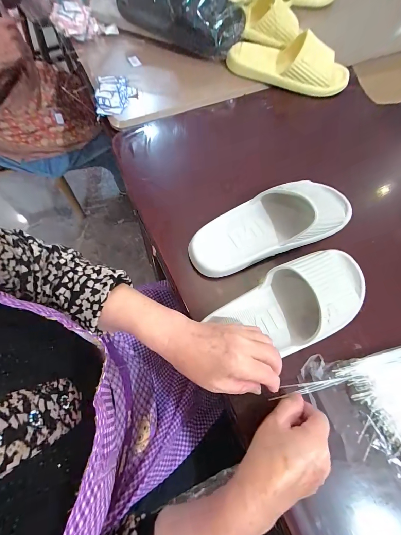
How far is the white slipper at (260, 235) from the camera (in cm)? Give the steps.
Edges: (189, 258), (346, 198)
Actual span across the view ~ 25.8 cm
Span in the image = sqrt((346 - 189)**2 + (258 - 198)**2) = 168 px
Focal length ~ 260 px
Distance = focal length * actual span / span in the image = 260 * 25.8 / 168 = 39.9 cm
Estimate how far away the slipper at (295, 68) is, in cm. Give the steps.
Edges: (230, 48), (348, 82)
Actual span across the view ~ 26.1 cm
Span in the image = sqrt((348 - 230)**2 + (82 - 48)**2) = 123 px
Distance = focal length * actual span / span in the image = 260 * 26.1 / 123 = 55.2 cm
